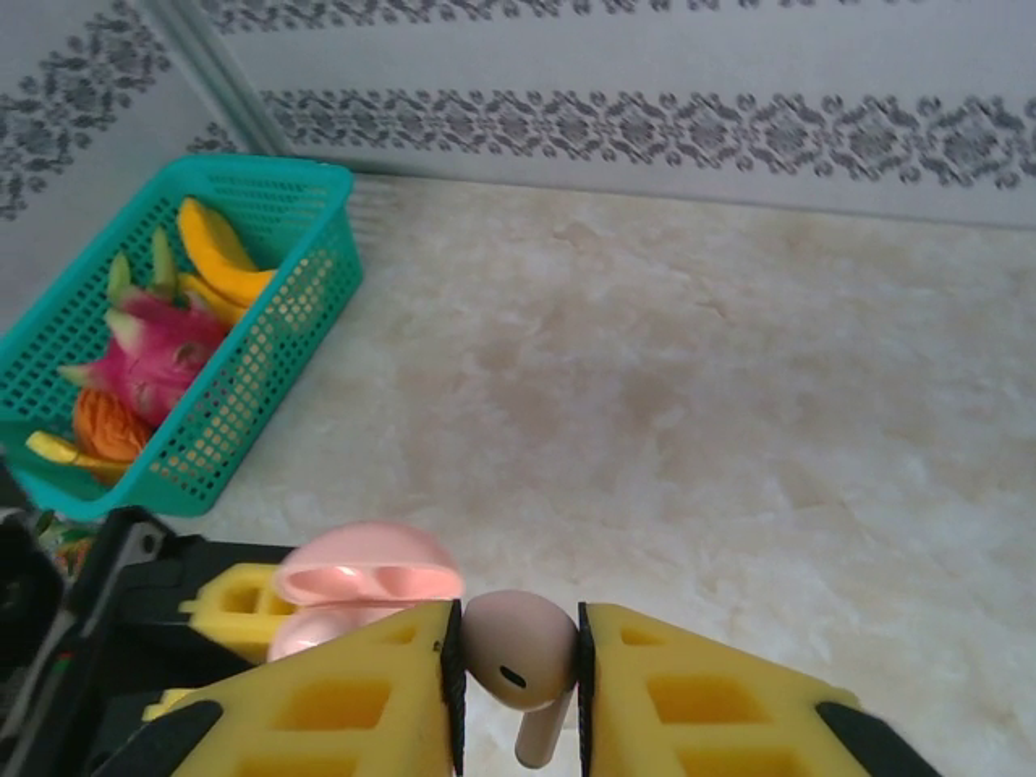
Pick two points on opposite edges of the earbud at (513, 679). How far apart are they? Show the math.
True size ≈ 1.3 cm
Edges: (476, 679), (573, 679)
Size in pixels = 573 - 476 = 97 px
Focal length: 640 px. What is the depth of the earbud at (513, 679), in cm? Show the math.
Distance from the camera = focal length * true size / size in pixels = 640 * 1.3 / 97 = 8.6 cm
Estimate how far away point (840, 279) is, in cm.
48.5
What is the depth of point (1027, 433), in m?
0.389
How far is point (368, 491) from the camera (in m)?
0.502
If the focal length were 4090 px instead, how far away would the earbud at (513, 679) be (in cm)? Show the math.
Distance from the camera = focal length * true size / size in pixels = 4090 * 1.3 / 97 = 54.8 cm
